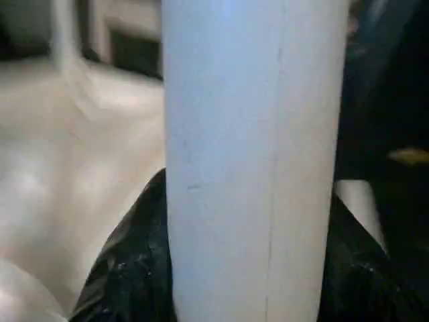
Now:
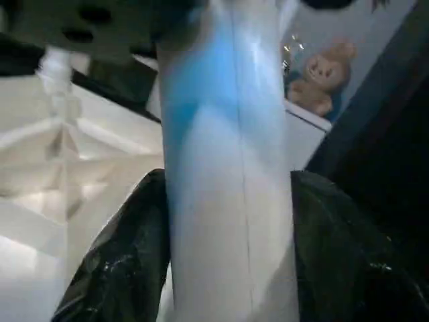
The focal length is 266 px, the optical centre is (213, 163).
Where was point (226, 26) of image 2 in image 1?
out of view
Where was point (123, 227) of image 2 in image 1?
on the gripper
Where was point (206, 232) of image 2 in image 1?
out of view
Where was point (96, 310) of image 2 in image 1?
on the gripper
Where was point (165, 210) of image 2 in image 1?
on the gripper
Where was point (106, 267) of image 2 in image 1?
on the gripper
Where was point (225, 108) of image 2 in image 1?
out of view
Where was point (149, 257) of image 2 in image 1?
on the gripper
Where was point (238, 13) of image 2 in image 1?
out of view
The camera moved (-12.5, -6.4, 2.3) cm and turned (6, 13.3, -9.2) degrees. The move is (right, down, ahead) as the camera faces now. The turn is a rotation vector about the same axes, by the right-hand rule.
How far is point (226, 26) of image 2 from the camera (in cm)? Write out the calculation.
In image 1: out of view, so can't triangulate
Estimated depth ≈ 7.5 cm
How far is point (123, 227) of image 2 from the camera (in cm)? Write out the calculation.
In image 1: it moves with the camera, so can't triangulate
Estimated depth ≈ 7.0 cm
